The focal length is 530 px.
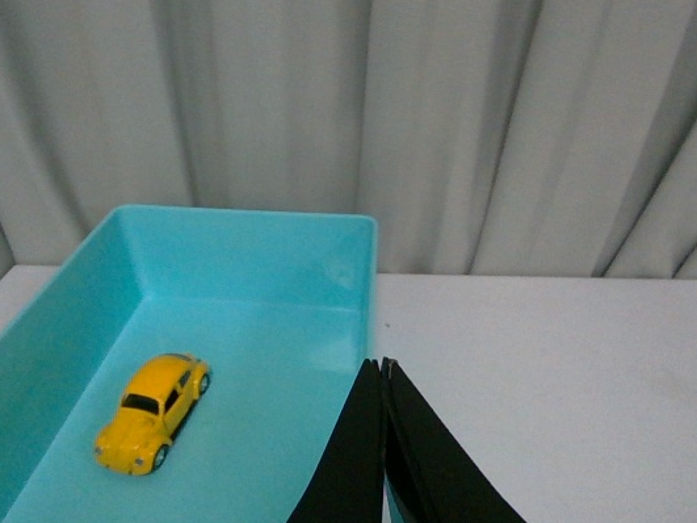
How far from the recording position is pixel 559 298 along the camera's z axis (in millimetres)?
550

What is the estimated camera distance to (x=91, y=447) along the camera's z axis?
36.9 centimetres

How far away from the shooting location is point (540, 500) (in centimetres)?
36.5

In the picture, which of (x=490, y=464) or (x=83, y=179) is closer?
(x=490, y=464)

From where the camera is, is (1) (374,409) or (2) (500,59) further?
(2) (500,59)

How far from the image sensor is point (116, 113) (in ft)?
1.450

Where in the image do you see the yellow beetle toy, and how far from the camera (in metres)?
[154,410], 0.355 metres

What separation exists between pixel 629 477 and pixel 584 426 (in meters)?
0.046

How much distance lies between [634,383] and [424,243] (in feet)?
0.736

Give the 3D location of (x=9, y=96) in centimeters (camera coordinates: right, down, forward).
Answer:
(-29.3, -14.3, 43.3)

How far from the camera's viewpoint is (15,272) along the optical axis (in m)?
0.552

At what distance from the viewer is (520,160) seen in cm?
47.7

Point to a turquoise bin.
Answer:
(336, 238)

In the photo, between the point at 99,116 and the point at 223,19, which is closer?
the point at 223,19

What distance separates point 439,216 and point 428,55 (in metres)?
0.161

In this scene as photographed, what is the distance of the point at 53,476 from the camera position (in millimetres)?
348

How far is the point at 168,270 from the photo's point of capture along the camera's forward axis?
496mm

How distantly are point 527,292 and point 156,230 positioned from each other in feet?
1.237

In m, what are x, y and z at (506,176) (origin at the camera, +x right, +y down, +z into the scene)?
(0.145, -0.078, 0.489)
